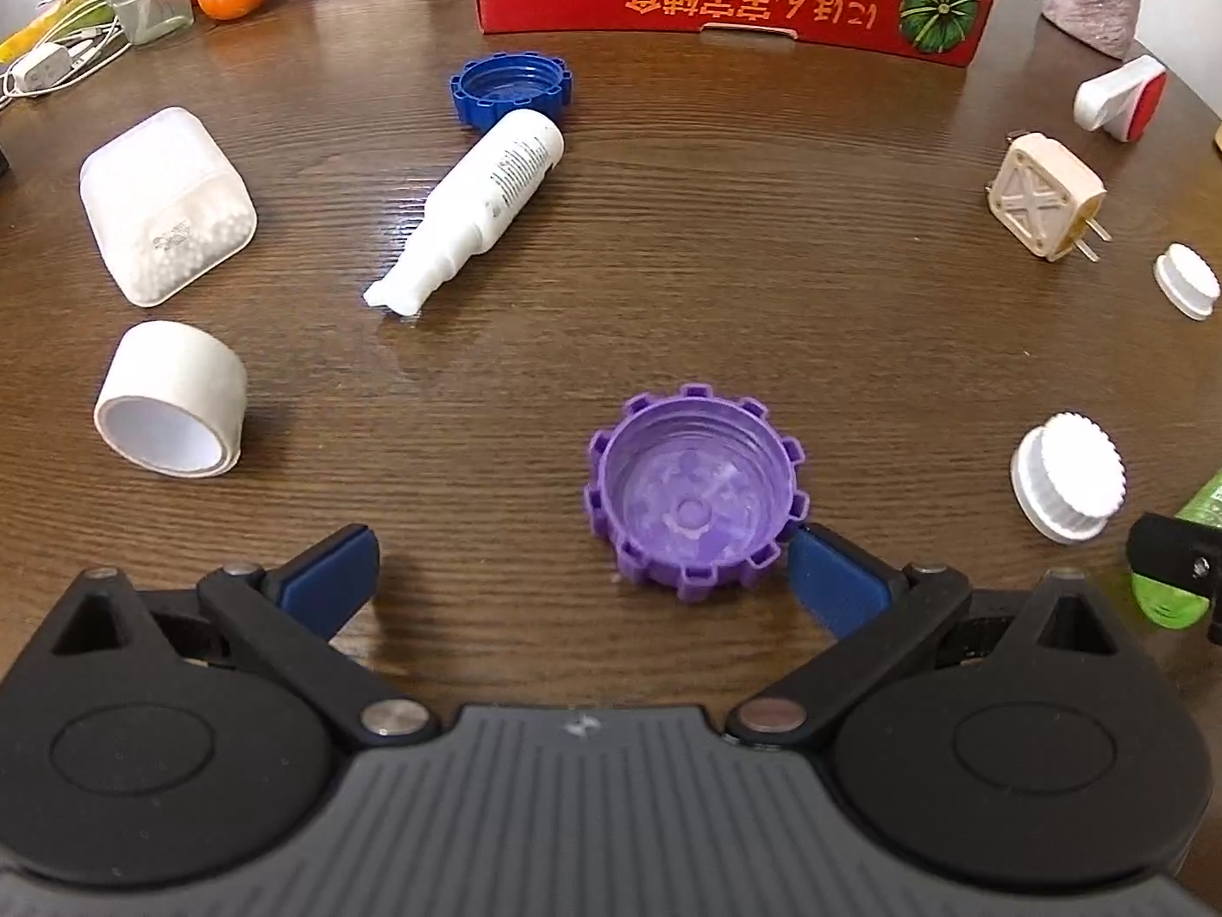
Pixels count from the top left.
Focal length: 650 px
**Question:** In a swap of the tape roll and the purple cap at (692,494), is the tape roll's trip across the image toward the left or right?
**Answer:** Right

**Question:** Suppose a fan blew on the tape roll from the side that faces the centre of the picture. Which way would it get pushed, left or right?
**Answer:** Left

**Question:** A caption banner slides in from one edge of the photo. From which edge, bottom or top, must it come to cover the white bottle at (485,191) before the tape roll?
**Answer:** Top

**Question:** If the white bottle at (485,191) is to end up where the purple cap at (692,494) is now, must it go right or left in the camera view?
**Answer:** Right

